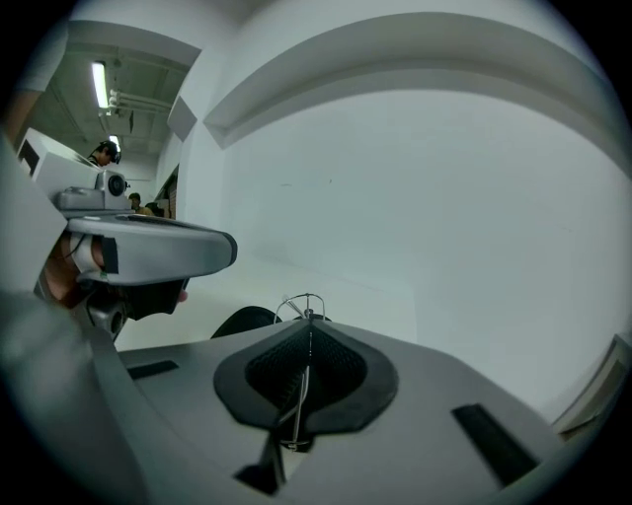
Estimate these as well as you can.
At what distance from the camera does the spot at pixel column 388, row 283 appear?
approximately 14.4in
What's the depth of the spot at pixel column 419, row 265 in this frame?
approximately 12.7in
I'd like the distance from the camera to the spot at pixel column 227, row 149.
approximately 27.8in
